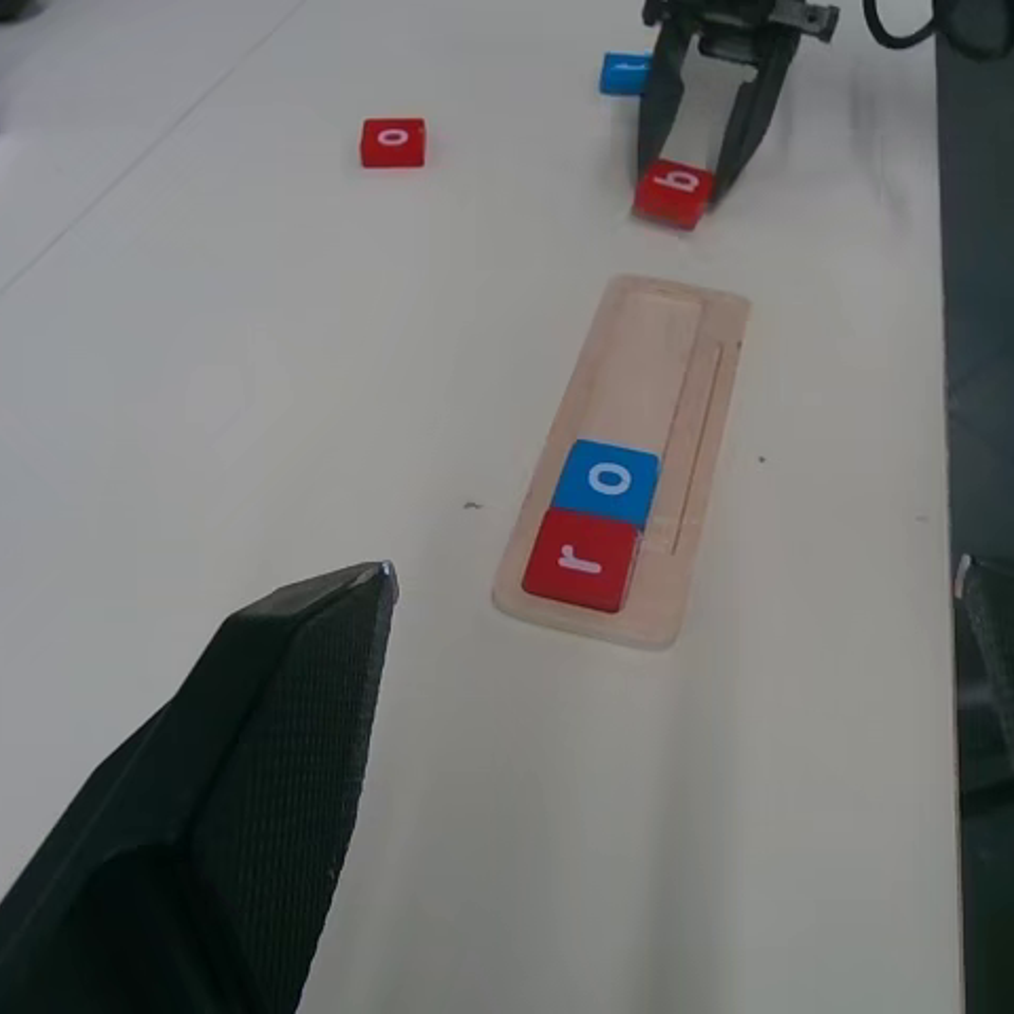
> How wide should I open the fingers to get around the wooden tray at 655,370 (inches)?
2.5 inches.
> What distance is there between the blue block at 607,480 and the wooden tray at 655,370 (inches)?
2.6 inches.
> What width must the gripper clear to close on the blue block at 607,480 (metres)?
0.033 metres.
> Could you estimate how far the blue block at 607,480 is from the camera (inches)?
11.5 inches.
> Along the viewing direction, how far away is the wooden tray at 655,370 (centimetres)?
33.5 centimetres.
